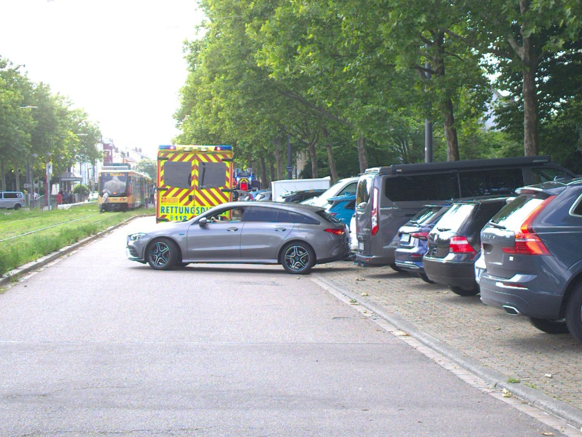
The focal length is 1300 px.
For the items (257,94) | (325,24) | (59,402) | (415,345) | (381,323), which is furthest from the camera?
(257,94)

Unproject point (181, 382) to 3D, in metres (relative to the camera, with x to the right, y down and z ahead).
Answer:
(-0.90, 1.34, 10.77)

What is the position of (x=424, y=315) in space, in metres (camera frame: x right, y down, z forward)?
(1.70, 1.23, 16.59)

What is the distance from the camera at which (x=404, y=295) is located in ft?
65.7

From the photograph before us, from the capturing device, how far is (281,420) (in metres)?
9.07

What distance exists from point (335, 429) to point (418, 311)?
841 cm

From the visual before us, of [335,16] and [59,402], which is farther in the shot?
[335,16]

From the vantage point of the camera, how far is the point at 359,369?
38.6 ft

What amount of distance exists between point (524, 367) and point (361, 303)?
7.50 m

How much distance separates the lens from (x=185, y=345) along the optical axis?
13504 millimetres

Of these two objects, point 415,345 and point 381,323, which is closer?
point 415,345

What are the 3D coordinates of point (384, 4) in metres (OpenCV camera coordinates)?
(2.09, -4.72, 28.94)

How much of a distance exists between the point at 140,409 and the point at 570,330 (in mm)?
5993

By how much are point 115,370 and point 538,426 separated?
4066 mm

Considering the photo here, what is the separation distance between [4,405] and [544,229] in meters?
5.39

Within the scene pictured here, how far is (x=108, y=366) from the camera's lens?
1172cm

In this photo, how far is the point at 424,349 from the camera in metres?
13.5

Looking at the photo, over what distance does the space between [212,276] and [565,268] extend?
12941 mm

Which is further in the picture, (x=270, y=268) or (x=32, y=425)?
(x=270, y=268)

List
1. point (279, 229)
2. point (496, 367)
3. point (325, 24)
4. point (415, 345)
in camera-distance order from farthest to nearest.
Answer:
point (325, 24) > point (279, 229) > point (415, 345) > point (496, 367)

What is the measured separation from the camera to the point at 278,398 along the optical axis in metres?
10.1

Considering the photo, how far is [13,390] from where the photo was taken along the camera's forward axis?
10.2 m

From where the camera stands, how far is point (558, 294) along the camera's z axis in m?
12.2
